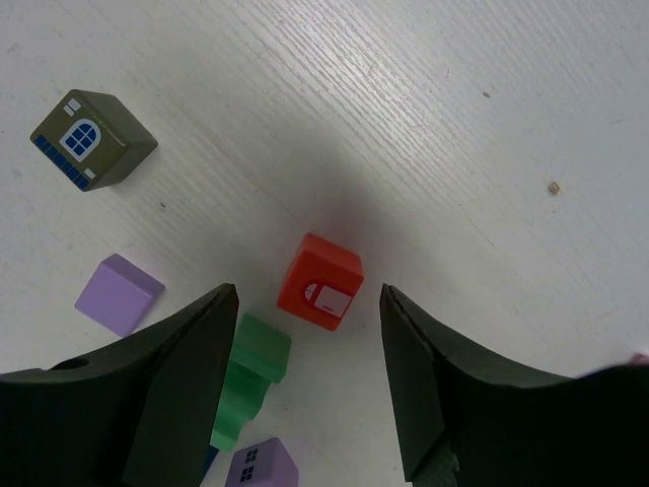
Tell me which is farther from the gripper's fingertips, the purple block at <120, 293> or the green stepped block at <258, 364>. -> The purple block.
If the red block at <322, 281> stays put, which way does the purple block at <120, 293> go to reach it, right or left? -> Right.
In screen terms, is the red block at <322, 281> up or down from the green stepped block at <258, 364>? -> Up.
